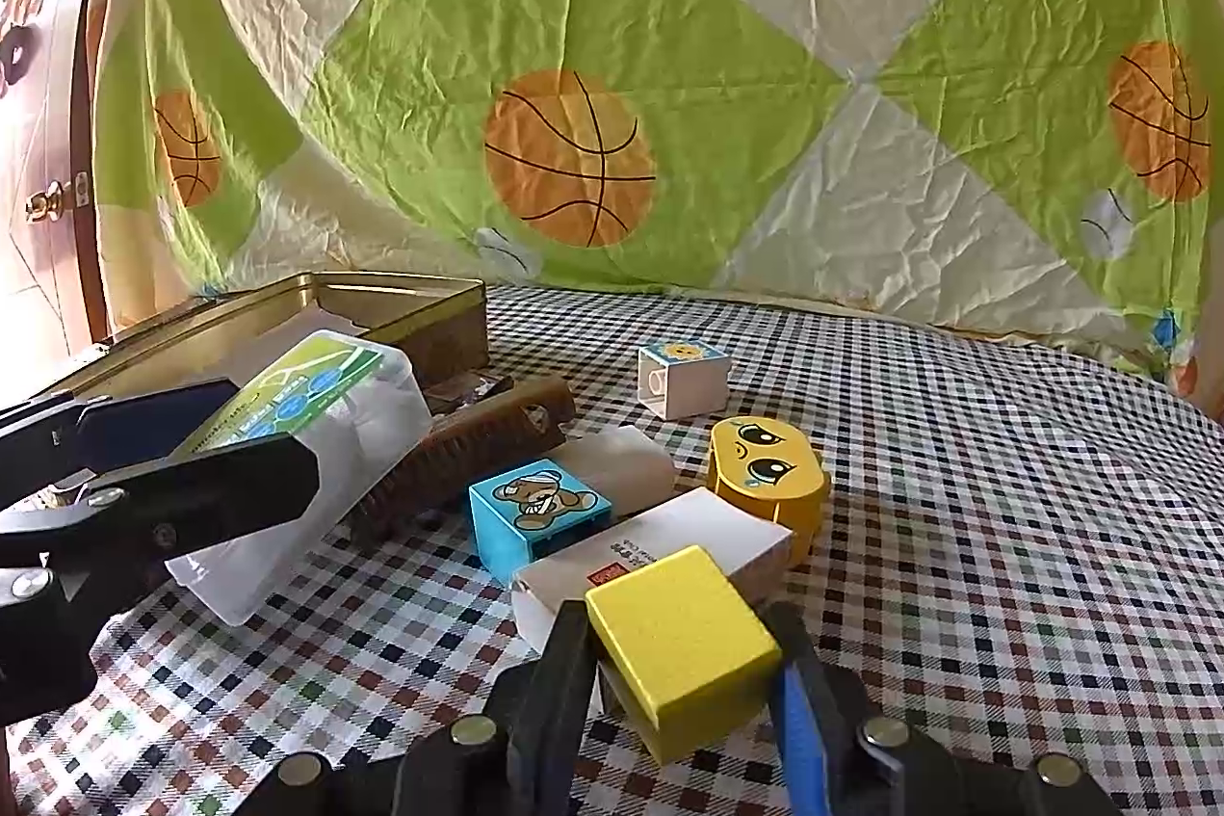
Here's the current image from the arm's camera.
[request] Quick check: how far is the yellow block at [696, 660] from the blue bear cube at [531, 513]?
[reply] 93 millimetres
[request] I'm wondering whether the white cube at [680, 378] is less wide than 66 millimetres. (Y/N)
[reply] Y
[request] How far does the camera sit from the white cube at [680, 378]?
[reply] 298 millimetres
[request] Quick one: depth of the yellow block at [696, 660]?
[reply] 95 millimetres
